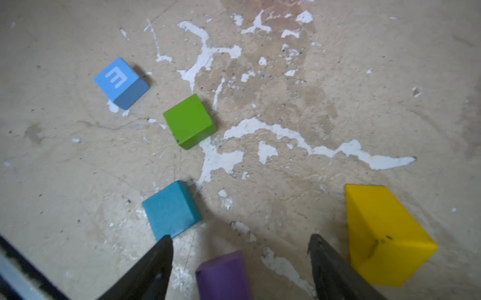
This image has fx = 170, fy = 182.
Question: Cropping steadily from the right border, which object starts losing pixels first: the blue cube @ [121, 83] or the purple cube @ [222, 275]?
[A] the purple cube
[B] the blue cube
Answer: [A] the purple cube

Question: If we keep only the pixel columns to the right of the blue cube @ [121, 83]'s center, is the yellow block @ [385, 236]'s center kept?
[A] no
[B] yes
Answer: [B] yes

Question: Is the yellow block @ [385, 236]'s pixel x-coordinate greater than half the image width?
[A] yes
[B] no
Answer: [A] yes

